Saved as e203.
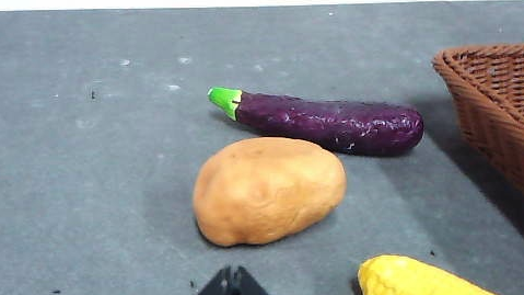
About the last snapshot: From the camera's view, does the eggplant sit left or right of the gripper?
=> Right
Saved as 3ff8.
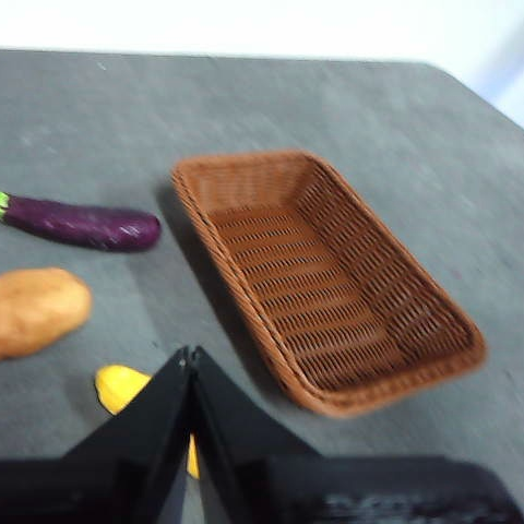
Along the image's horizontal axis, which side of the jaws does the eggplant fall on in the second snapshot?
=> Left
